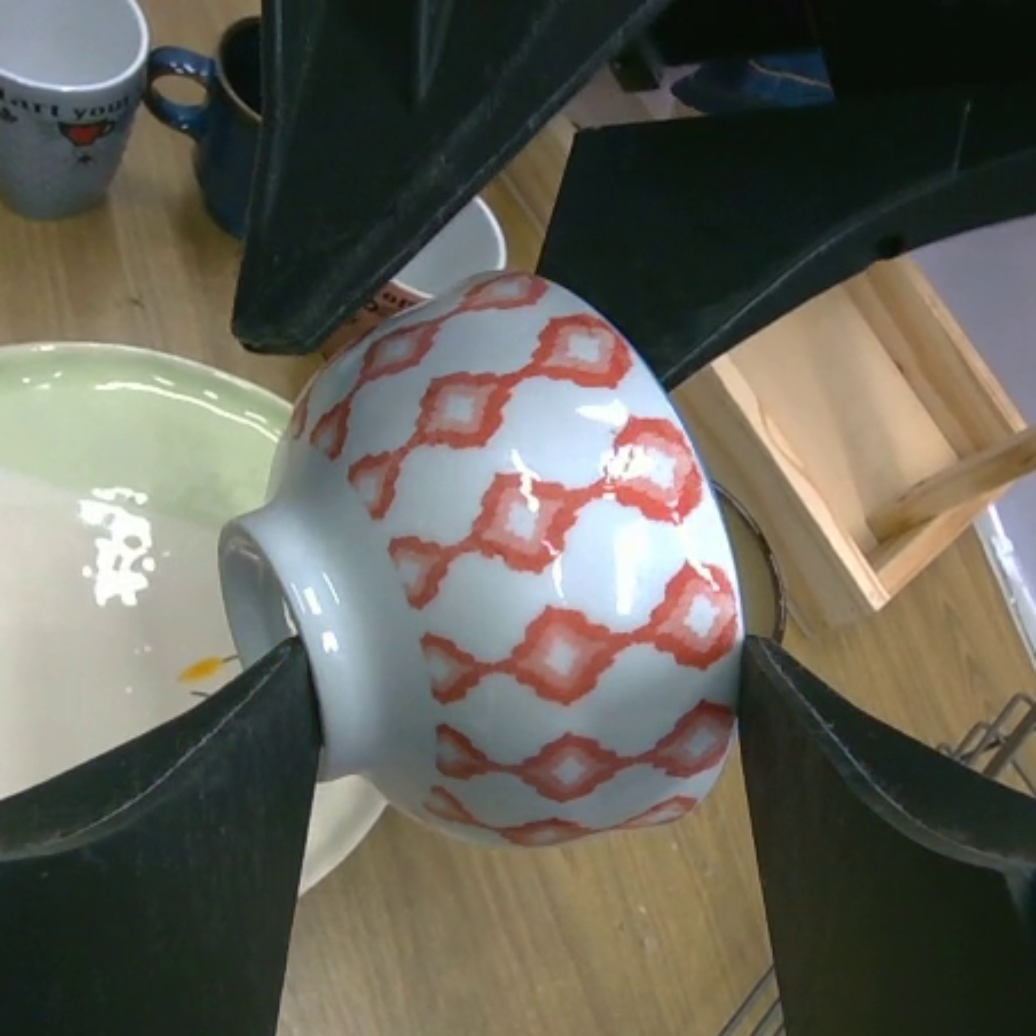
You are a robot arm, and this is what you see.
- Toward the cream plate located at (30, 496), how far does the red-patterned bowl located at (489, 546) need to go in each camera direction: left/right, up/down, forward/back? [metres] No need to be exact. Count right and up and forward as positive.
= -0.17, 0.02, 0.17
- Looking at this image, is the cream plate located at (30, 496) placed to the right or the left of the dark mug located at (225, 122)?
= left
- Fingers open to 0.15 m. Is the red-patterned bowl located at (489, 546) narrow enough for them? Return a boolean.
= True
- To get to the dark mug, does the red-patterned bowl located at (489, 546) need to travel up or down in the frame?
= up
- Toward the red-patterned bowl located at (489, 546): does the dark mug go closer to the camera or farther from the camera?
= closer
